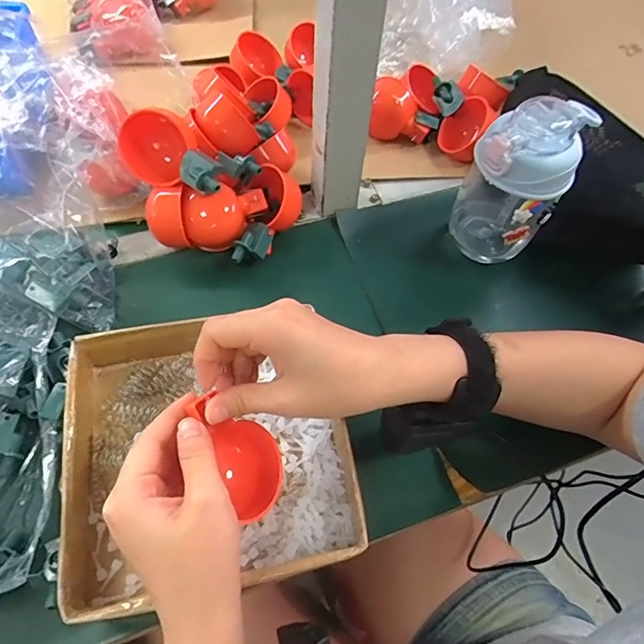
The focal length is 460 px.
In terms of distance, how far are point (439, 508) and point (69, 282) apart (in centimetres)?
35.0

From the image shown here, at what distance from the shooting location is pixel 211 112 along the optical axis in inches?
16.91

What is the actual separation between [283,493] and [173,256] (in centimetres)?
24.7

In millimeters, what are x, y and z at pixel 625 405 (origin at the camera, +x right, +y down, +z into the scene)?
(211, 58, 320)

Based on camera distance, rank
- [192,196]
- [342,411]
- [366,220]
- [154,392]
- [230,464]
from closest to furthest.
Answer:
[342,411], [230,464], [154,392], [192,196], [366,220]

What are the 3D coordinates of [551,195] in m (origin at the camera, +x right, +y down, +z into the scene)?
(0.187, -0.103, 0.377)

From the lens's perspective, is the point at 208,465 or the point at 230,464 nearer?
the point at 208,465

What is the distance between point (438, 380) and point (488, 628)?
309 mm

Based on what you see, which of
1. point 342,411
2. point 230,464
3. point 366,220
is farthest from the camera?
point 366,220

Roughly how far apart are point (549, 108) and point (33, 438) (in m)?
0.477

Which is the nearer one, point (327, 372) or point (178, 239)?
point (327, 372)

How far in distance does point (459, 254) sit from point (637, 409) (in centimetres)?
21.6

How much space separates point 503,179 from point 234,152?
0.814ft

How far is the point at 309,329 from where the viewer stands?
0.264m

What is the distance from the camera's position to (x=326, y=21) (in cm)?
33.3

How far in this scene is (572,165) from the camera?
37.0 cm

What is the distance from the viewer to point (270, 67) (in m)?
0.599

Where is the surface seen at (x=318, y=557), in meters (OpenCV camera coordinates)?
(-0.002, 0.147, 0.286)

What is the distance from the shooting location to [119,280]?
0.435 meters

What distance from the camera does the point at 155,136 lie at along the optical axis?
412mm

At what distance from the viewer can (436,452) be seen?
1.192 feet

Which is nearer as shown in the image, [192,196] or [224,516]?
[224,516]

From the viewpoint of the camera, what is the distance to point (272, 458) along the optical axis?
32.5 cm
